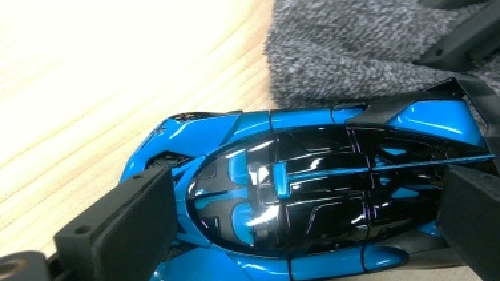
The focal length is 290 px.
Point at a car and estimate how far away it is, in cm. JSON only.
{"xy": [307, 184], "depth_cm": 9.2}
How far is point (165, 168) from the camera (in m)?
0.083
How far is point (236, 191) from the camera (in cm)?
10.0
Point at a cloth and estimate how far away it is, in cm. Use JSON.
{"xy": [345, 45], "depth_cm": 12.3}
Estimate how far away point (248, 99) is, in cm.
14.3
